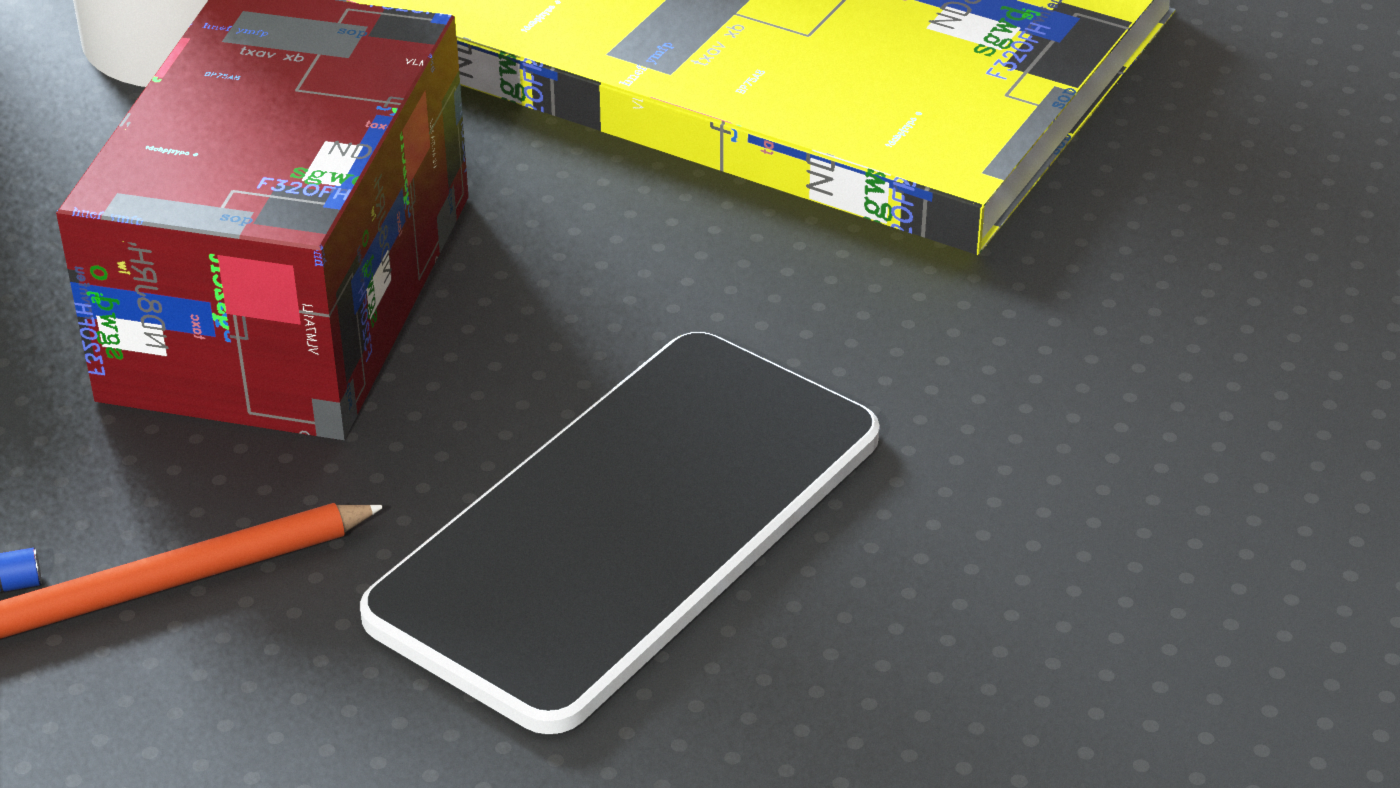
**Question:** Length of the straight line joining the box located at [269, 213] and the phone located at [618, 531]? In m, please. No need to be exact. Tell me briefly.
**Answer:** 0.13 meters

**Question:** How do the box located at [269, 213] and the surface at [186, 12] compare, which is closer to the camera? Answer in a sentence.
**Answer:** The box located at [269, 213] sits closer.

**Question:** What distance separates the surface at [75, 537] from the camera? In m, please. No need to be exact. Answer in a sentence.
**Answer:** I'd say 0.71 meters.

**Question:** Seen from the camera, which is farther off, the surface at [827, 471] or the surface at [149, 19]? Answer in a sentence.
**Answer:** The surface at [149, 19] lies farther out.

